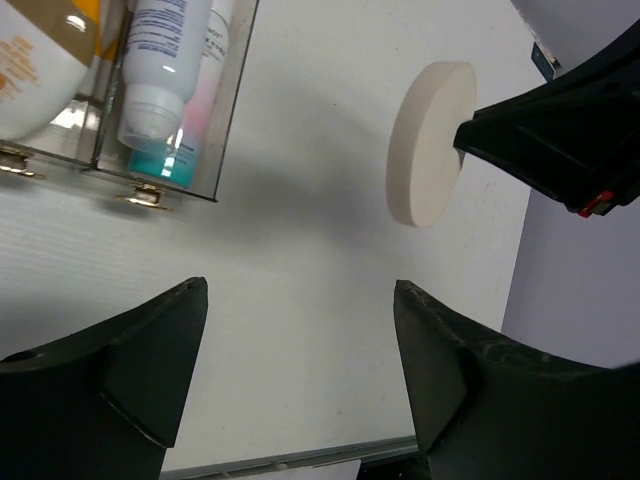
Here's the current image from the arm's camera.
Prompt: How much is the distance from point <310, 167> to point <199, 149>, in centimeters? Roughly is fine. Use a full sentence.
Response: The estimated distance from point <199, 149> to point <310, 167> is 14 centimeters.

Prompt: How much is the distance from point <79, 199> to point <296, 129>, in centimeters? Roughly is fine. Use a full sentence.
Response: The estimated distance from point <296, 129> to point <79, 199> is 20 centimeters.

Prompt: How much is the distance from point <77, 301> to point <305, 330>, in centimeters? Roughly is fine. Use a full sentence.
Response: The estimated distance from point <305, 330> to point <77, 301> is 22 centimeters.

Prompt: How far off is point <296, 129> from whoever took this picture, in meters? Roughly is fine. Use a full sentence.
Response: Along the camera's viewing axis, point <296, 129> is 0.39 meters out.

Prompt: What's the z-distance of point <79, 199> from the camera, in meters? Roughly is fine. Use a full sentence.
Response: In this image, the depth of point <79, 199> is roughly 0.28 meters.

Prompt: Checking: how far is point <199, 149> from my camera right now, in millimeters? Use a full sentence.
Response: Seen from the camera, point <199, 149> lies at a depth of 286 millimeters.

